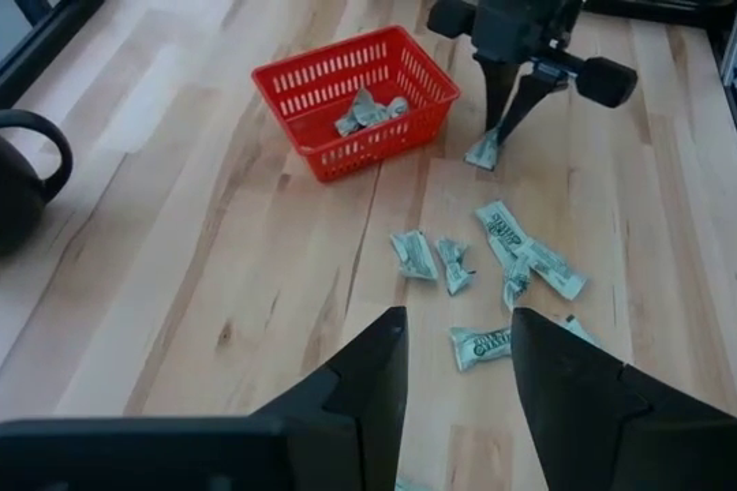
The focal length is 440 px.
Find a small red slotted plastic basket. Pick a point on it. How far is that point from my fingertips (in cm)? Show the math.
Where the fingertips would meet: at (462, 326), depth ≈ 11.0 cm
Small red slotted plastic basket: at (310, 83), depth ≈ 41.8 cm
Forward = object depth - fingertip depth = 41.8 - 11.0 = 30.8 cm
Right of the fingertips ≈ -11.5 cm
Down from the fingertips ≈ -17.7 cm
Total distance = sqrt(forward^2 + right^2 + down^2) = sqrt(30.8^2 + (-11.5)^2 + (-17.7)^2) = 37.3 cm
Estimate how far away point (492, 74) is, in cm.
39.4
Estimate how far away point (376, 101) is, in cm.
44.6
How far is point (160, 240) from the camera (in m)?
0.356
